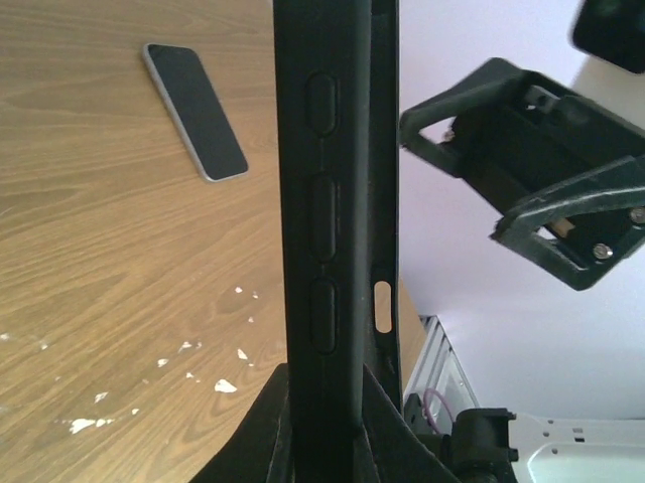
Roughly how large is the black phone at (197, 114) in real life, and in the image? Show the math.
Physical size ≈ 14.6 cm
Opposite edges: (164, 46), (229, 177)
Apparent size = √((229 − 164)² + (177 − 46)²) = 146 px
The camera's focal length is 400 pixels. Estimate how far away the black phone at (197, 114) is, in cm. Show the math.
Depth = focal length × physical size / apparent size = 400 × 14.6 / 146 = 40.0 cm
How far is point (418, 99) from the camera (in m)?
0.640
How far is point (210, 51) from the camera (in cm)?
46.8
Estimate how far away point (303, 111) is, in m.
0.047
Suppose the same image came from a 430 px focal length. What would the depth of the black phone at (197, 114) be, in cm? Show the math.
Depth = focal length × physical size / apparent size = 430 × 14.6 / 146 = 43.0 cm
